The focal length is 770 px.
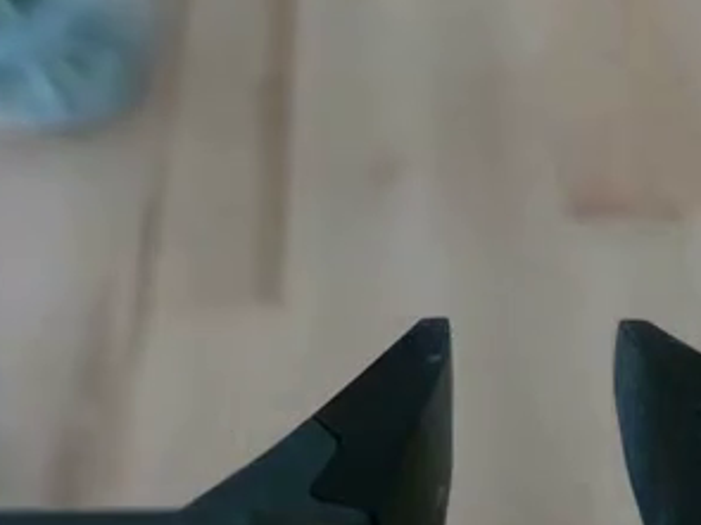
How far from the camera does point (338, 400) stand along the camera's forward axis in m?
0.08

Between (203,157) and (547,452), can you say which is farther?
(203,157)

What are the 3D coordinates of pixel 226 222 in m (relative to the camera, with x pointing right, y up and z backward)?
(-0.038, 0.013, -0.255)

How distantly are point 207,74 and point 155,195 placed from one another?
0.171ft

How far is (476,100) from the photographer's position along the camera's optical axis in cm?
25.1

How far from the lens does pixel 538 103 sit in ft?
0.80

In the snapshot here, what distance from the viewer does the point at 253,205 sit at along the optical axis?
255 mm

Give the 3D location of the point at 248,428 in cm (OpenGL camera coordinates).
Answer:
(-2.7, -4.5, -22.0)

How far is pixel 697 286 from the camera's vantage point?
0.20 meters

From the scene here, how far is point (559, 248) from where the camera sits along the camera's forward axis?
0.22m

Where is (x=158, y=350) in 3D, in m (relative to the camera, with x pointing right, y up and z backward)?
(-0.055, -0.025, -0.239)

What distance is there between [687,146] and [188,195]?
161mm

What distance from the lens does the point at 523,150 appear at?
23.8 centimetres

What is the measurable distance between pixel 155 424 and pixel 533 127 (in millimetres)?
143

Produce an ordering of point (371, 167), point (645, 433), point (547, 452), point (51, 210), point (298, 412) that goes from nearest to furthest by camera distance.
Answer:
point (645, 433), point (547, 452), point (298, 412), point (371, 167), point (51, 210)

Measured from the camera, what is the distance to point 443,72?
0.855 feet

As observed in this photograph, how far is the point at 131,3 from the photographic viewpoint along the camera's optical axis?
28.8cm

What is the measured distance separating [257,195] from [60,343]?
7.4 centimetres

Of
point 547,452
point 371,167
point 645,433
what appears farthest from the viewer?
point 371,167

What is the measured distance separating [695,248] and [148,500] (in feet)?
0.54

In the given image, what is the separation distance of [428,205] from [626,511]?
0.344ft

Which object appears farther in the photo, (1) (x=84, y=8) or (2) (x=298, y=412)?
(1) (x=84, y=8)

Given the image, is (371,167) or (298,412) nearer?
(298,412)
